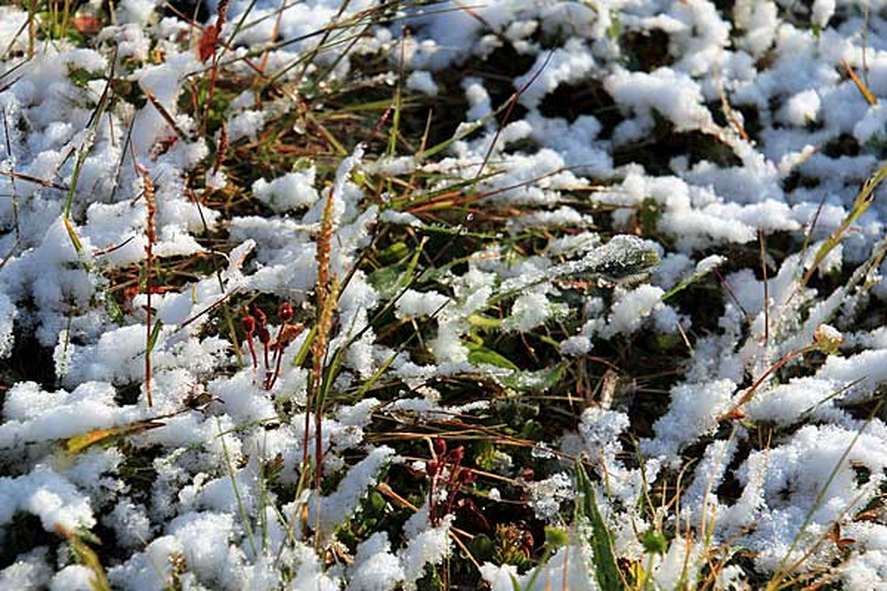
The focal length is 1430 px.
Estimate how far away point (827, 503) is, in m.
0.530
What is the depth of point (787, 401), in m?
0.568
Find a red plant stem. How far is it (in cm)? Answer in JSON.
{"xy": [277, 358], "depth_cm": 53.3}
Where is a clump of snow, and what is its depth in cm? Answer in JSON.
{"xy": [287, 191], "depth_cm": 61.0}
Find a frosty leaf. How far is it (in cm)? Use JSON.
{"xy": [107, 435], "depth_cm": 48.3}
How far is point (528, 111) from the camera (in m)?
0.718
